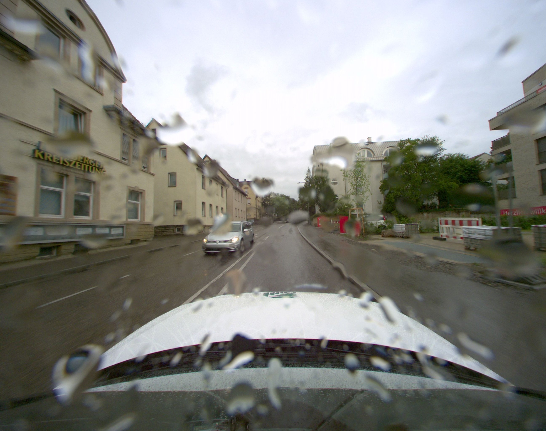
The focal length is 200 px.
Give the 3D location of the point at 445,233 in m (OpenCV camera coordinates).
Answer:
(8.15, 0.94, 9.88)

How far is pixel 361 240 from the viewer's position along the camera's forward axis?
11421 mm

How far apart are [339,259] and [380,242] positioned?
4637 mm

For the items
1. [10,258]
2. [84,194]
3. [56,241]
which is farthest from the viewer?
[84,194]

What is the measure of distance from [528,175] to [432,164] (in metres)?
9.80

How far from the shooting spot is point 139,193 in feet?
45.0

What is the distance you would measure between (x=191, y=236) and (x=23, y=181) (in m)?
12.8

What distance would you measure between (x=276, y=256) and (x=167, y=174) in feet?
62.3

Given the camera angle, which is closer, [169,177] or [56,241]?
[56,241]

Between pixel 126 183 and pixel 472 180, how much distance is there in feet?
145

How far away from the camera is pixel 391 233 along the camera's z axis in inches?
511

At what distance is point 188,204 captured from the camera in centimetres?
2144

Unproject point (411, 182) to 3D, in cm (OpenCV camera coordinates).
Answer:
(1857, -431, 2809)

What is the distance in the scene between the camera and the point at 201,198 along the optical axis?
73.8 feet

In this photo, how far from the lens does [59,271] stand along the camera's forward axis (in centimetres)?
676

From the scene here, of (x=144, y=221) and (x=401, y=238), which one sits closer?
(x=401, y=238)

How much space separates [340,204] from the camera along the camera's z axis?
34965 mm

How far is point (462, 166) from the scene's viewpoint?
32.2m

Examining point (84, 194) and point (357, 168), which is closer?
point (84, 194)

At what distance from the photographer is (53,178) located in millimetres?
8939

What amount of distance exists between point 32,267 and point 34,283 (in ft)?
7.61

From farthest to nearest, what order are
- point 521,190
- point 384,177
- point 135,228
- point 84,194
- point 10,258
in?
point 384,177 → point 521,190 → point 135,228 → point 84,194 → point 10,258

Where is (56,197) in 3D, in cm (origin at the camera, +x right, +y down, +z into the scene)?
(-970, -75, 900)
